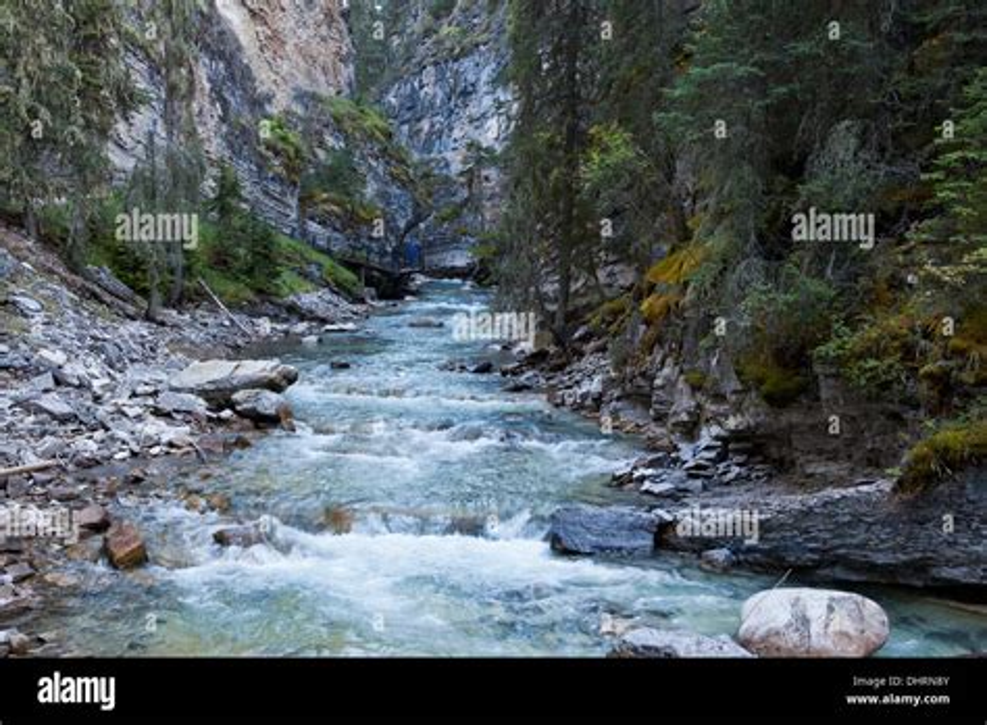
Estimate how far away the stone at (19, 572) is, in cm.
820.3
